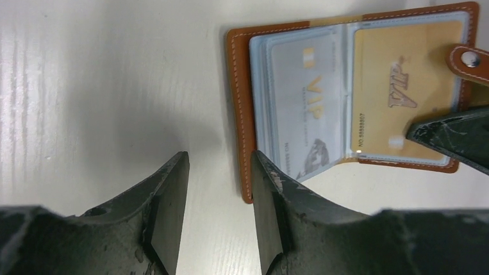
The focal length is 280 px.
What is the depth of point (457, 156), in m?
0.163
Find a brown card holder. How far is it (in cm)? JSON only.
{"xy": [238, 34], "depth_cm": 14.7}
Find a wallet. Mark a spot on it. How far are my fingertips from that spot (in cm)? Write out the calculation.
Where the fingertips would meet: at (218, 156), depth ≈ 14.9 cm
Wallet: at (338, 79), depth ≈ 17.9 cm
Forward = object depth − fingertip depth = 17.9 − 14.9 = 3.0 cm
Right of the fingertips ≈ 7.8 cm
Down from the fingertips ≈ -4.6 cm
Distance = √(forward² + right² + down²) = √(3.0² + 7.8² + (-4.6)²) = 9.5 cm
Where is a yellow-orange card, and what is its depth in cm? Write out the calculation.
Position in the image: (404, 81)
Edges: (404, 156), (408, 25)
Size in the image = √((408 − 404)² + (156 − 25)²) = 131 px
Real size ≈ 8.4 cm
Distance from the camera = focal length × real size ÷ size in the image = 280 × 8.4 ÷ 131 = 18.0 cm
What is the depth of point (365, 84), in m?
0.180
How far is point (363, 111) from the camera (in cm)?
18.5
